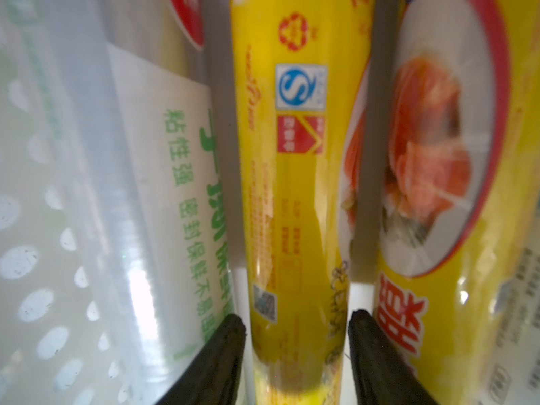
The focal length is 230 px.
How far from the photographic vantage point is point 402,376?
0.205ft

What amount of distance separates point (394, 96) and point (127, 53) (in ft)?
0.247

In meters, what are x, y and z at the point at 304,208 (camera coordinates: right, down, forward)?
(0.010, 0.002, 0.064)

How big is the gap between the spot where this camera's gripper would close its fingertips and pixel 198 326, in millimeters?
38

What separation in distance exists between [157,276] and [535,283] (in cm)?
12.2

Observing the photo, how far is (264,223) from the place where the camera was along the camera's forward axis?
0.228 ft

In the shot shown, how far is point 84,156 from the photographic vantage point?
0.078m

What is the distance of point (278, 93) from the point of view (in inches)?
2.27

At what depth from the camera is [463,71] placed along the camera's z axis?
5.0 centimetres

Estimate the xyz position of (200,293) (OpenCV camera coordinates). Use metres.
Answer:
(-0.027, 0.034, 0.094)

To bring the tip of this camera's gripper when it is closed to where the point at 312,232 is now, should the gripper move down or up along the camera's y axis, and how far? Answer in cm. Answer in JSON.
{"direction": "up", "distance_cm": 4.1}

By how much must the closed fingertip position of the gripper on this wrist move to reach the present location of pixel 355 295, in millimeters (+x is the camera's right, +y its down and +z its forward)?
(34, -5, 17)

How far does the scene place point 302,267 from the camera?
0.070 m

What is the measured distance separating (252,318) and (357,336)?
0.131ft

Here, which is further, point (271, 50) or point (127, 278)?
point (127, 278)

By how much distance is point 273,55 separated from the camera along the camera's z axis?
0.056 metres

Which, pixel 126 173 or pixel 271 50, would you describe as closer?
pixel 271 50

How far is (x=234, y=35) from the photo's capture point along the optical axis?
0.207 feet

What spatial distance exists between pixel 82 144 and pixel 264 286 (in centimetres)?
7.1

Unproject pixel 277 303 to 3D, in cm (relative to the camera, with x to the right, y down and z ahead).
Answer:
(0.3, 3.1, 7.6)

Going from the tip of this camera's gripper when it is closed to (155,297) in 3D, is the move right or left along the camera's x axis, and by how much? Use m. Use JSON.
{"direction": "left", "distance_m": 0.051}

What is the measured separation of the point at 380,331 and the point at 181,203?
0.084m

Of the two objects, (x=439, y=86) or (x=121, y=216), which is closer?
(x=439, y=86)

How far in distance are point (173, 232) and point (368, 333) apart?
78 mm

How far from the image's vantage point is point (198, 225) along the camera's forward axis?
0.087m
